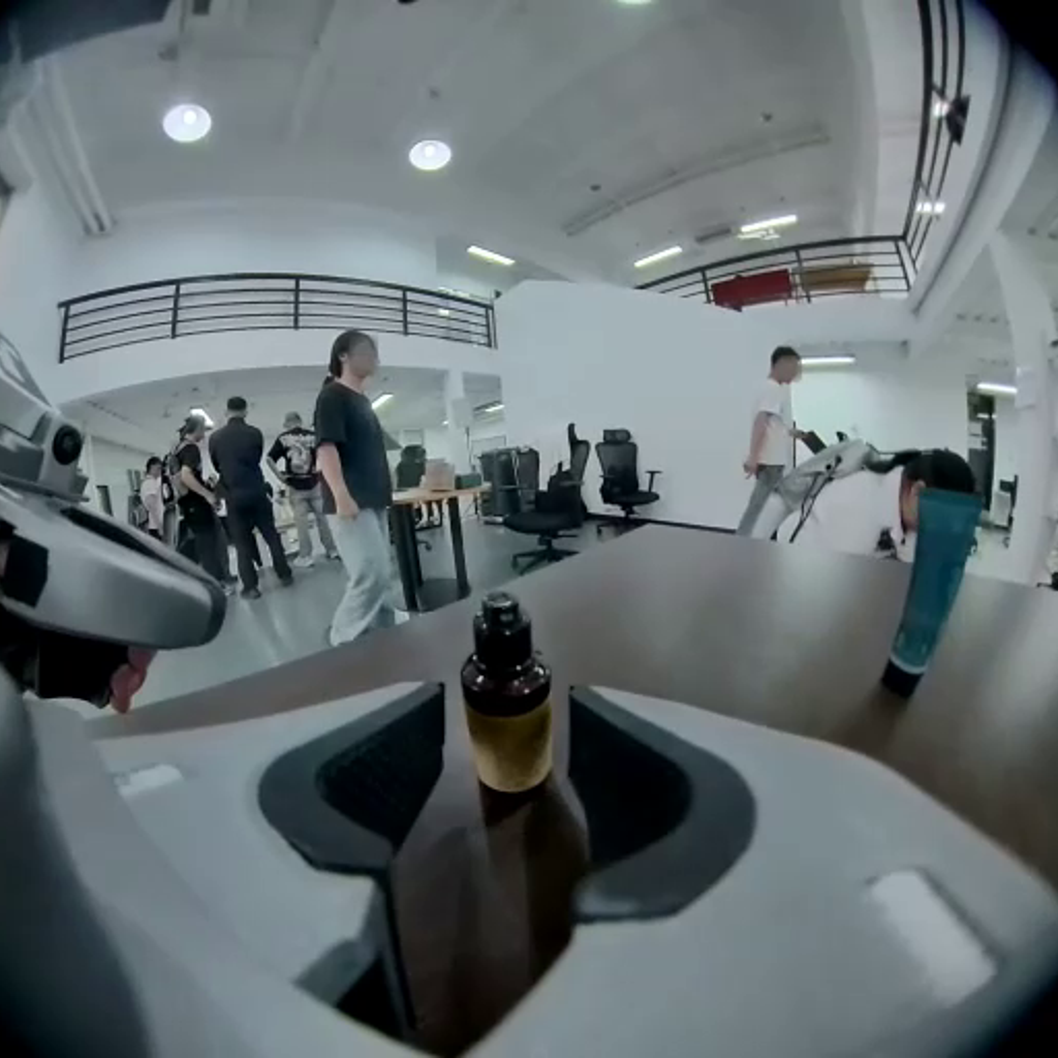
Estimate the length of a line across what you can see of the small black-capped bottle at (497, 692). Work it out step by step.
Real size: about 2.8 cm
Endpoints: (463, 692), (548, 692)
Apparent size = 548 - 463 = 85 px
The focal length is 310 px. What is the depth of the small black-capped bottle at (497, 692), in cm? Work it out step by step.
Distance = focal length * real size / apparent size = 310 * 2.8 / 85 = 10.2 cm
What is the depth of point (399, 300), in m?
3.705
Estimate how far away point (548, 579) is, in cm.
30.9
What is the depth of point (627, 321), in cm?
294.2
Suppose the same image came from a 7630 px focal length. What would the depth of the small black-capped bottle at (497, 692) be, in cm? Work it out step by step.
Distance = focal length * real size / apparent size = 7630 * 2.8 / 85 = 251.3 cm
